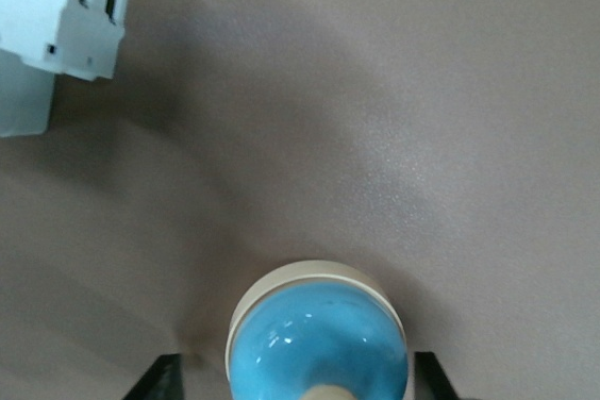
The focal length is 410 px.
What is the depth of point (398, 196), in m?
0.144
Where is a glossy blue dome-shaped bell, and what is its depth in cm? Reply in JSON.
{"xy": [316, 354], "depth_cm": 12.0}
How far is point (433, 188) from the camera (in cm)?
14.4
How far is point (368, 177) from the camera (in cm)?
14.1
